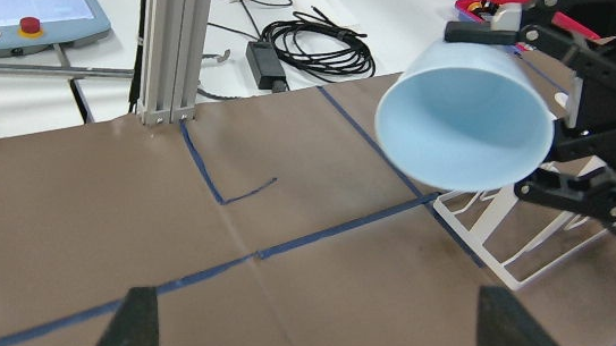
Give me the in-plane correction for aiming the gripper at the blue cup. I need it in cm. Digits only. Positive means left and up.
(-11.6, 2.2)
Approach-axis distance from fingertips to the blue cup, please. I need it in cm. Digits only.
21.9
